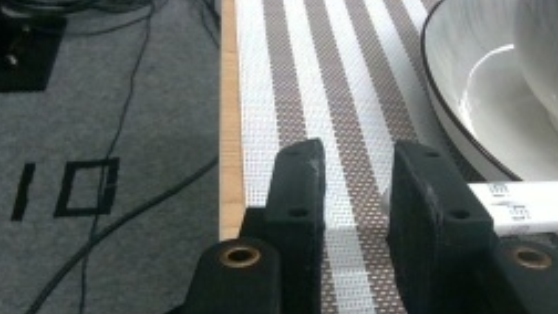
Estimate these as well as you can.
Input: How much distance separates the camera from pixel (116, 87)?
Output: About 119.3cm
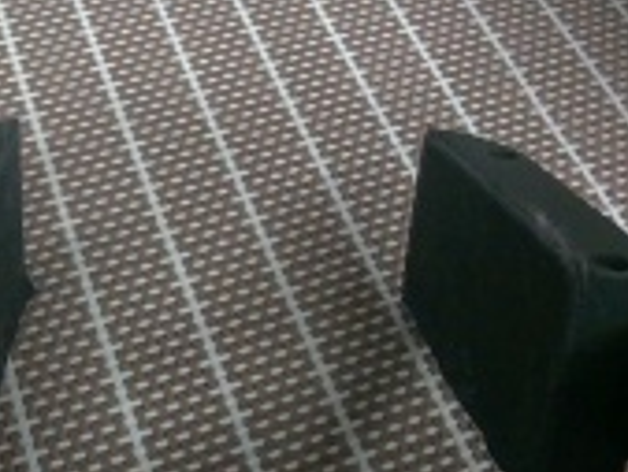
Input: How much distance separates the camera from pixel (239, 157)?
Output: About 12.1cm
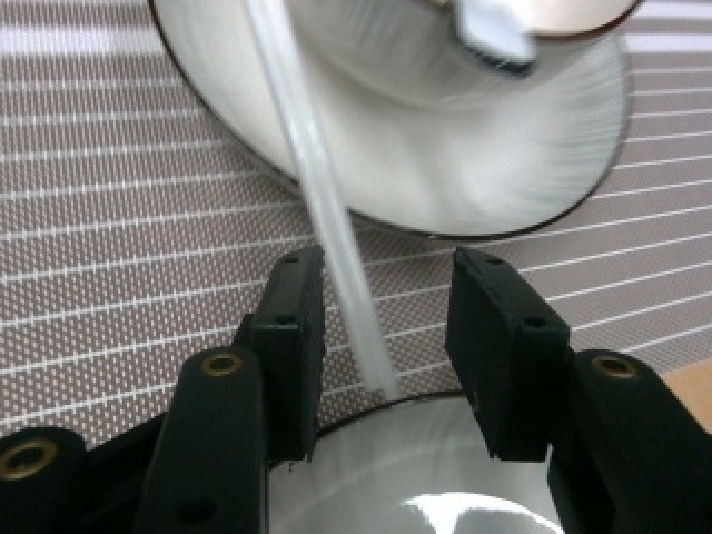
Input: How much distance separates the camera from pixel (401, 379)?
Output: About 15.7cm
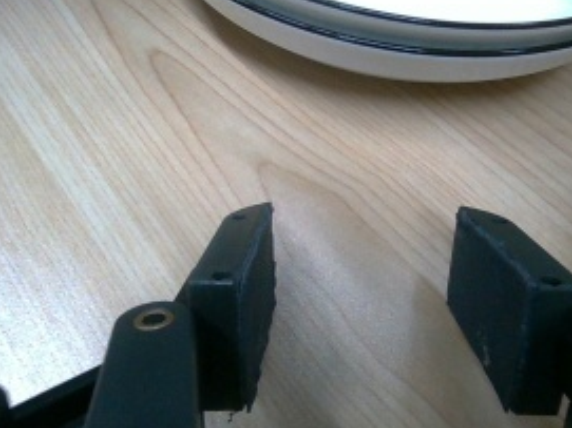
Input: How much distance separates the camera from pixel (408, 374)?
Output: About 9.9cm
